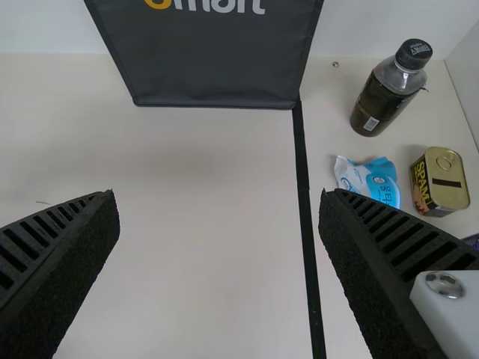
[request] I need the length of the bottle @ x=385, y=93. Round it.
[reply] about 17 cm
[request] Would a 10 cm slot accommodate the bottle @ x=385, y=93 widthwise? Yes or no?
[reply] yes
